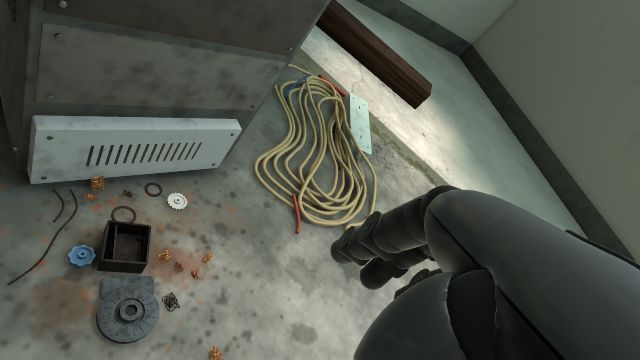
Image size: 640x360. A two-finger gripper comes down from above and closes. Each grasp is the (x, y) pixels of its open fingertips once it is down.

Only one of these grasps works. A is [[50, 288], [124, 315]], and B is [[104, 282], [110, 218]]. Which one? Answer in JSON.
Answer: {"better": "B", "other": "finger_hits_object"}

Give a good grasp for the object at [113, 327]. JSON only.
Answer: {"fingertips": [[87, 263], [152, 268]]}

